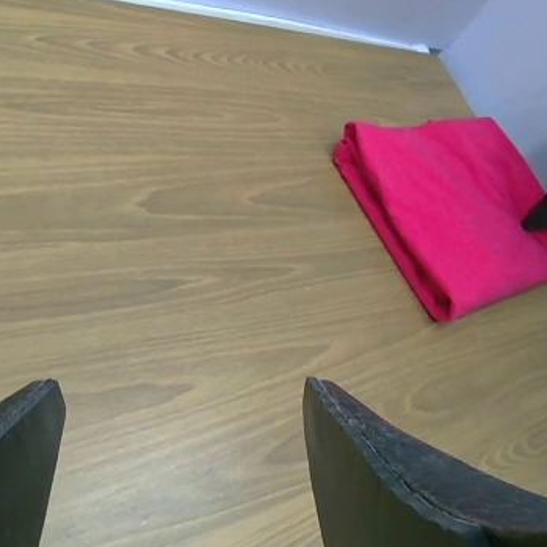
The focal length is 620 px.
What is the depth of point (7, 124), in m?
0.453
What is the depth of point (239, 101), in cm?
59.4
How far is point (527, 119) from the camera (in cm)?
79.5
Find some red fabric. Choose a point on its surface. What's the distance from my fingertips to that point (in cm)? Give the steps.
Where the fingertips would meet: pixel (182, 390), depth ≈ 14.9 cm
Red fabric: pixel (444, 188), depth ≈ 62.6 cm
Forward = object depth - fingertip depth = 62.6 - 14.9 = 47.7 cm
Right of the fingertips ≈ 25.0 cm
Down from the fingertips ≈ -15.5 cm
Straight-line distance = sqrt(forward^2 + right^2 + down^2) = sqrt(47.7^2 + 25.0^2 + (-15.5)^2) = 56.0 cm
